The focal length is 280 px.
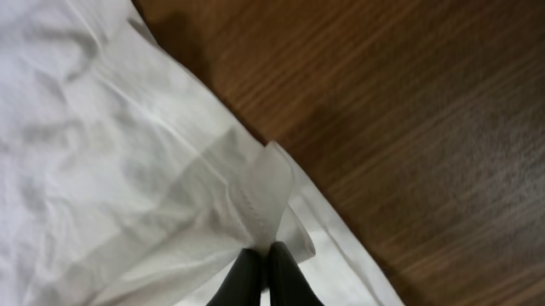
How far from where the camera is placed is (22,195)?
143mm

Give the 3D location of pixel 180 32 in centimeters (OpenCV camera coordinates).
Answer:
(-3.9, -5.3, 12.1)

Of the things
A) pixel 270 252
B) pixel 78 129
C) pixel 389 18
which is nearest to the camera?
pixel 270 252

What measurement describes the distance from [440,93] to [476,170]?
35 millimetres

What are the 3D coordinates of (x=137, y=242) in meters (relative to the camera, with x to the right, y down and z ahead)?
(-0.067, 0.046, 0.138)

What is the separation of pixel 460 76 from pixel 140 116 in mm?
138

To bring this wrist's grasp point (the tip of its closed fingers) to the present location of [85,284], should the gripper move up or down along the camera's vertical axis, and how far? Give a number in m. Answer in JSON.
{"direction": "down", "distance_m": 0.037}

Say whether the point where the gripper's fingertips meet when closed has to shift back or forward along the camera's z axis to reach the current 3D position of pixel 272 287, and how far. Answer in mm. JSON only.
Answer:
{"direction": "back", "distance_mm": 26}

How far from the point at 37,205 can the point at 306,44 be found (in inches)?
6.22

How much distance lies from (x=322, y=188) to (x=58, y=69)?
13.6 cm

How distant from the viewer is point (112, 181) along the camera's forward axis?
0.135 metres

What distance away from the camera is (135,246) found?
5.46 inches

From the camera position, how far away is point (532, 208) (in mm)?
112

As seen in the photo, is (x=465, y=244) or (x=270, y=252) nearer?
(x=270, y=252)

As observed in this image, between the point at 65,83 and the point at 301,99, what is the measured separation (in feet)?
0.368

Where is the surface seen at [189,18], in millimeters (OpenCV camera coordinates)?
(-35, -58, 120)

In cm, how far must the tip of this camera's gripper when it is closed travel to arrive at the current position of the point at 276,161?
4.1

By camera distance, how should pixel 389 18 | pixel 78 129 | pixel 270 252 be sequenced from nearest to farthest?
pixel 270 252 → pixel 389 18 → pixel 78 129

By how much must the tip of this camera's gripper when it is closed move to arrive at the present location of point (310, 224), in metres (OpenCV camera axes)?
(0.018, -0.002, 0.029)

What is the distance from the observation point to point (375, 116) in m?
0.115

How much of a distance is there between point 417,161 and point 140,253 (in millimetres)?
138

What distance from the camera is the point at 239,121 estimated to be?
12.3cm

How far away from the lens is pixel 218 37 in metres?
0.119

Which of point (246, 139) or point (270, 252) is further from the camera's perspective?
point (246, 139)

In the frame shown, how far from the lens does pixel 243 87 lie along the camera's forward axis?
121mm

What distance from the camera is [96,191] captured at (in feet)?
0.451

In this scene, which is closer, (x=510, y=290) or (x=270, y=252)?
(x=270, y=252)
